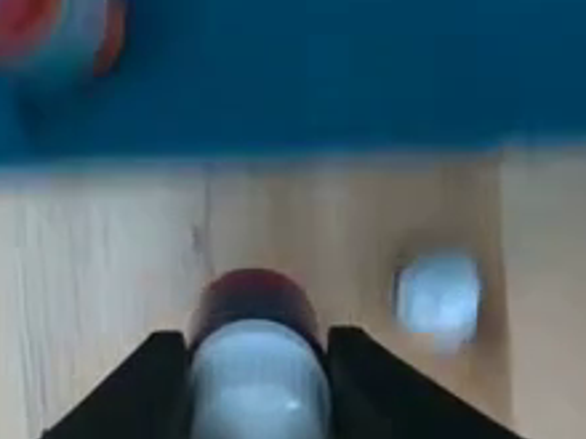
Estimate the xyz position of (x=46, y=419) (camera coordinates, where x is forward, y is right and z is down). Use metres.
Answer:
(0.235, -0.069, 0.056)

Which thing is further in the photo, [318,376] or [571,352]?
[571,352]

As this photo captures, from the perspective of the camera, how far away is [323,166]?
0.754 ft

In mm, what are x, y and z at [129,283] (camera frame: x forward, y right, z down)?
(233, -45, 17)

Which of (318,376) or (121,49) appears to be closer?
(318,376)

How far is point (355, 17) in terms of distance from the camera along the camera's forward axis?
0.23 meters

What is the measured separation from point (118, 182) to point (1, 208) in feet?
0.11

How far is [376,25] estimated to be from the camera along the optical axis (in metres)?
0.23

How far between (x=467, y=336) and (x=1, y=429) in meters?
0.13

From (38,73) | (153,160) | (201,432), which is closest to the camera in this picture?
(201,432)

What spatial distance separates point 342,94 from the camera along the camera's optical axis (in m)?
0.23

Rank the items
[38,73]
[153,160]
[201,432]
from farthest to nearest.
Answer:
[153,160] → [38,73] → [201,432]

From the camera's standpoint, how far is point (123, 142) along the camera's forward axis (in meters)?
0.23

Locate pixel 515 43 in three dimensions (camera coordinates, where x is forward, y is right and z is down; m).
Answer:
(0.229, 0.056, -0.045)

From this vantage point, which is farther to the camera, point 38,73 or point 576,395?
point 576,395

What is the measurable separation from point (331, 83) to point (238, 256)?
2.04 inches

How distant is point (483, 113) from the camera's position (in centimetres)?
22.9

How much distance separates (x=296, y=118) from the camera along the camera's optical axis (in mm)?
230

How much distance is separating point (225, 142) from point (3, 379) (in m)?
0.09

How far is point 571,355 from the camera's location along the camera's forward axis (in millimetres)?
229

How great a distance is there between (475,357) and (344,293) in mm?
37

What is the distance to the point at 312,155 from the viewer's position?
0.750 feet

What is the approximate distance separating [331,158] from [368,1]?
4.2cm
